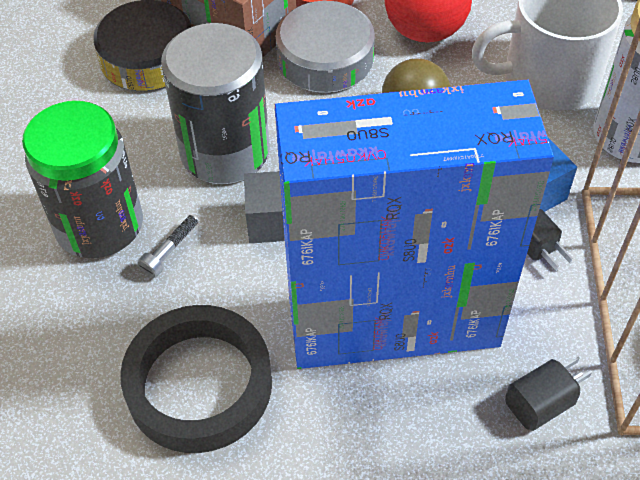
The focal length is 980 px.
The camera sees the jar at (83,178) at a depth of 669 mm.
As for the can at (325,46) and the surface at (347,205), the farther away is the can at (325,46).
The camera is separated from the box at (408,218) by 554 mm.
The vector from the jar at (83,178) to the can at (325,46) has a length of 258 mm.
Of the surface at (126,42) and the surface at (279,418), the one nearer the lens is the surface at (279,418).
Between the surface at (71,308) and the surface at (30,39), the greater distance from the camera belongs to the surface at (30,39).
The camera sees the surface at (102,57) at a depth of 825 mm.
